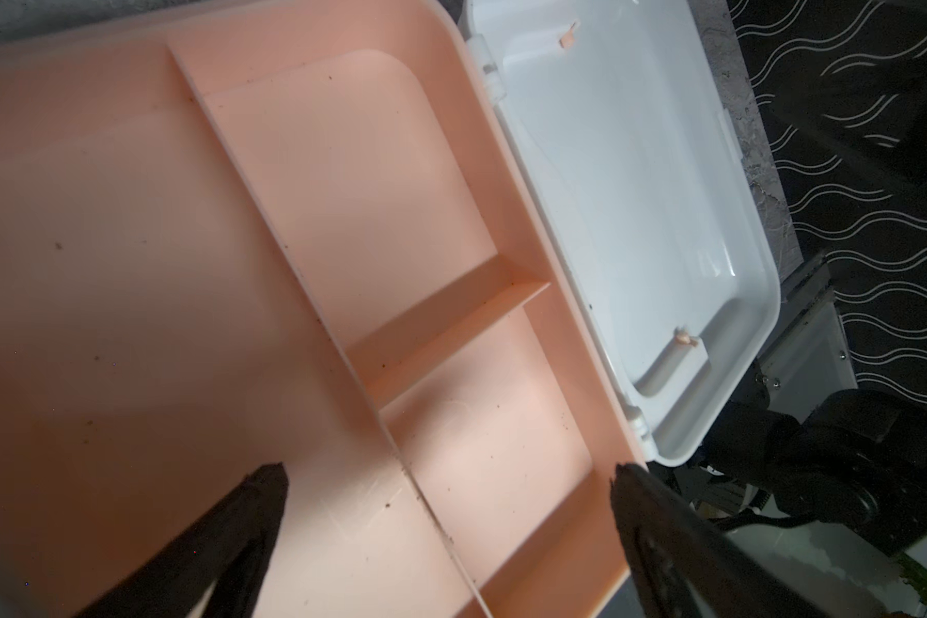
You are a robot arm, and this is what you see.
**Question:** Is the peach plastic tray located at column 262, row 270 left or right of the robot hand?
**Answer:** left

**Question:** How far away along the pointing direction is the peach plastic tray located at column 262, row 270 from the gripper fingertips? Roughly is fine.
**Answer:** 2 inches

